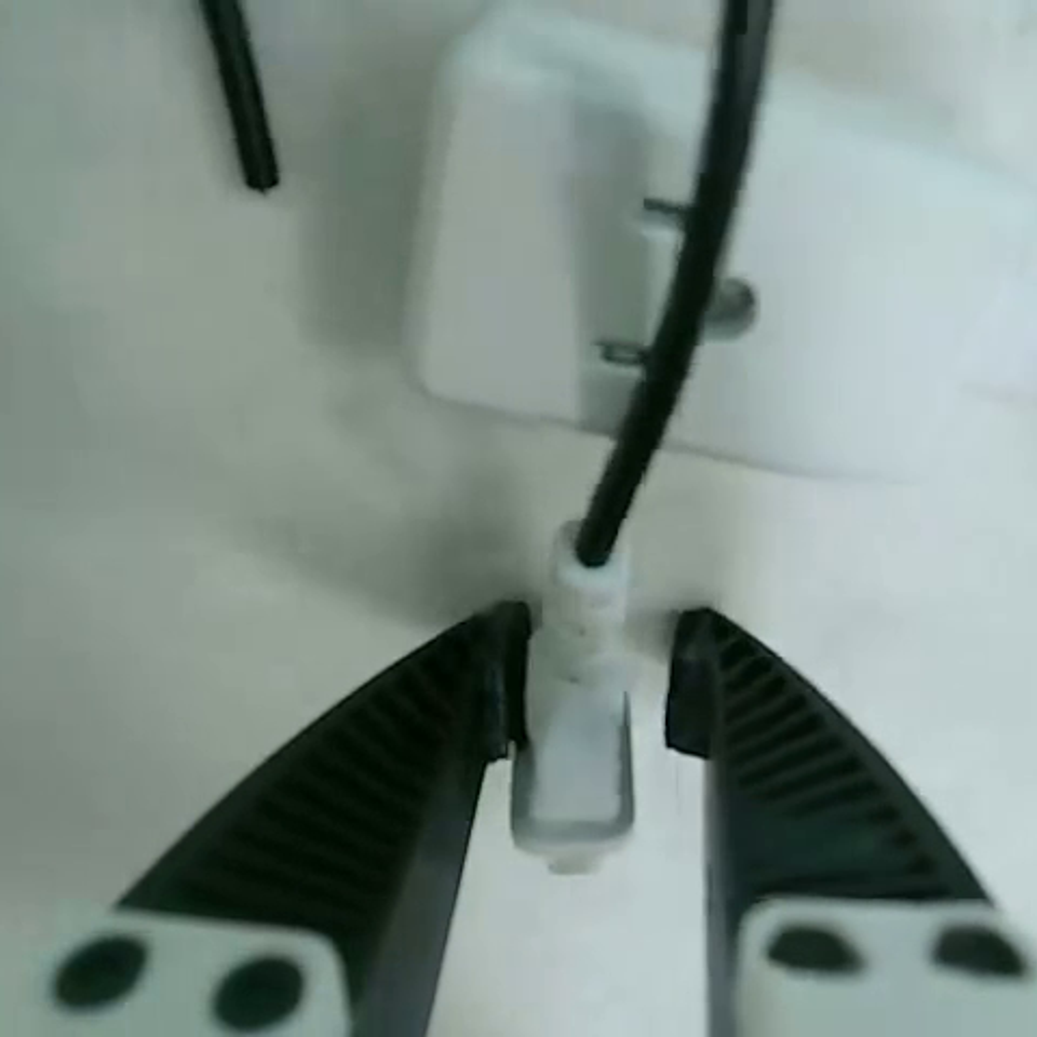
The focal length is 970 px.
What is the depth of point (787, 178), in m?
0.07
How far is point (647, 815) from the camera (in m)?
0.14
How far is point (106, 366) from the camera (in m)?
0.10
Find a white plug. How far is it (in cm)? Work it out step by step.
Location: (571, 772)
Opposite edges: (526, 696), (627, 696)
Apparent size = 627 - 526 = 101 px
Real size ~ 1.2 cm
Distance from the camera = focal length * real size / apparent size = 970 * 1.2 / 101 = 11.5 cm
